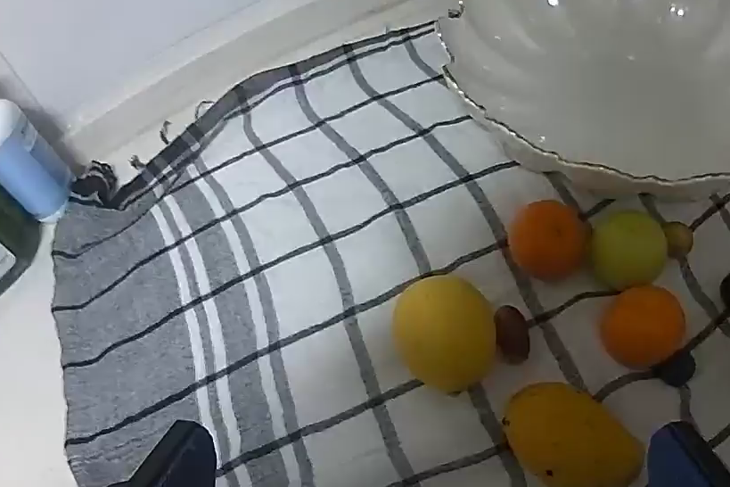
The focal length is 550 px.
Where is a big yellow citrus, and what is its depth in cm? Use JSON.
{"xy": [443, 332], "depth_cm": 27.9}
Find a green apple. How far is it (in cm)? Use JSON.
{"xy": [627, 249], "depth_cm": 29.9}
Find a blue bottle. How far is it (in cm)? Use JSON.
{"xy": [15, 149], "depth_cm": 36.6}
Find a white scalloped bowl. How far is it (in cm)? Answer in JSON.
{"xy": [626, 69], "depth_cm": 42.0}
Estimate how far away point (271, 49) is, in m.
0.498
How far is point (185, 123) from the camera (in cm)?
48.0
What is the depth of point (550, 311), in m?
0.326
